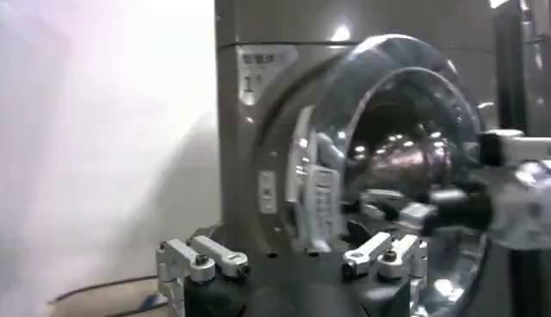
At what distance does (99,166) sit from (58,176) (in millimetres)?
164

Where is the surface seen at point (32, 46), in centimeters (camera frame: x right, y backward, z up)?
(-101.8, -119.1, 47.5)

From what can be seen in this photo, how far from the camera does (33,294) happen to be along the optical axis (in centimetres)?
117.0

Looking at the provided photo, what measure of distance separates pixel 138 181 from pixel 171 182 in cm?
14.4

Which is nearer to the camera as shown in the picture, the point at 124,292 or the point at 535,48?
the point at 535,48

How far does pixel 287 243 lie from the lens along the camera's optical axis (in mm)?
557

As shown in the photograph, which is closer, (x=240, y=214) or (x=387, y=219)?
(x=387, y=219)

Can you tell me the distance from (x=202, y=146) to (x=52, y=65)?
2.339 ft

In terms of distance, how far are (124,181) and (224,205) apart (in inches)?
34.99

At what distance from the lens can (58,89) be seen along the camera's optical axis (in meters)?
1.207

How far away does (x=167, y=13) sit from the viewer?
130.8 centimetres

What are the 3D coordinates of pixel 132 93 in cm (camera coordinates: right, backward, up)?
(-63.5, -126.9, 29.3)

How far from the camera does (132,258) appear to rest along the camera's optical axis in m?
1.259

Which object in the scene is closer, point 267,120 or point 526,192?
point 526,192

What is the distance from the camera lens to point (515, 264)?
689 mm

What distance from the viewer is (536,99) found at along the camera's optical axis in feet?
2.235

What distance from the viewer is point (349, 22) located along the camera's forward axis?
61.2 cm

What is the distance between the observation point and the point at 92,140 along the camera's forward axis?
1232 millimetres

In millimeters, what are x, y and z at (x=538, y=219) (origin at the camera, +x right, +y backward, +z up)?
(311, -331, -71)

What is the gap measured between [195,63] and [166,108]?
25.6 cm

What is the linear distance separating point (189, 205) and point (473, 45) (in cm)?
118.7

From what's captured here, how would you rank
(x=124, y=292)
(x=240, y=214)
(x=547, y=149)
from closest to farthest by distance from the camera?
(x=547, y=149), (x=240, y=214), (x=124, y=292)

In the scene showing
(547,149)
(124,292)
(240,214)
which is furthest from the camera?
(124,292)
